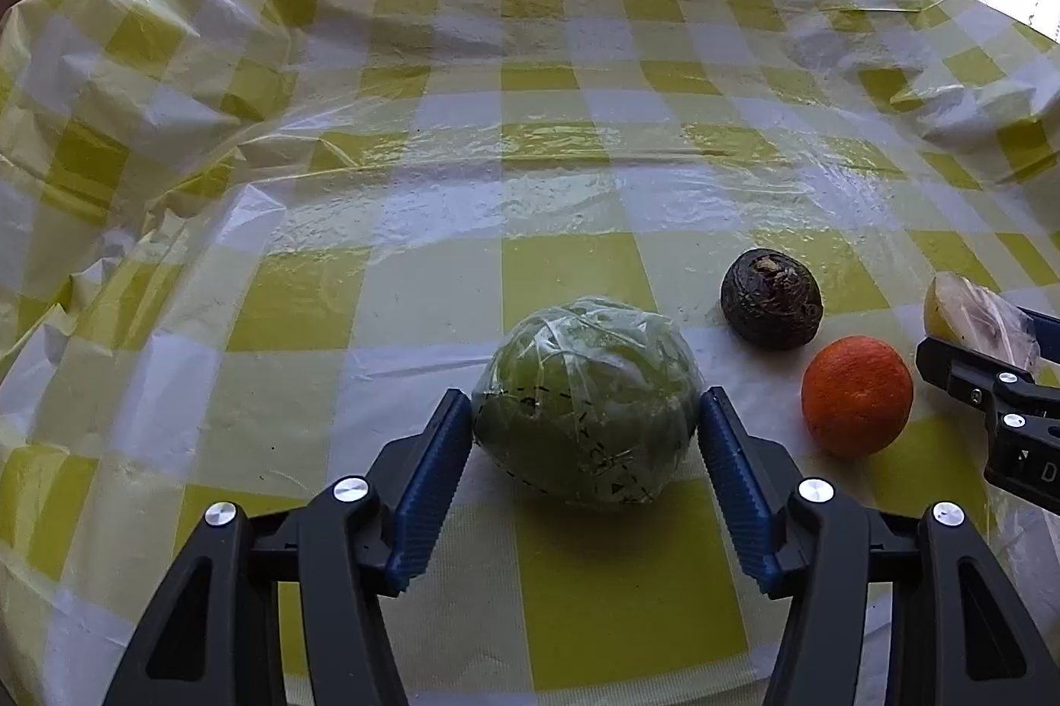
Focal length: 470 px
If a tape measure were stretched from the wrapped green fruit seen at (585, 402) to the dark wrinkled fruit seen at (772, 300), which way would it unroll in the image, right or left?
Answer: right
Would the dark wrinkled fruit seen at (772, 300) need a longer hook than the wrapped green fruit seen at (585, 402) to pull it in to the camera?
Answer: yes
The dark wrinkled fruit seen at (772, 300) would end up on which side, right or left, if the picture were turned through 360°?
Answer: right
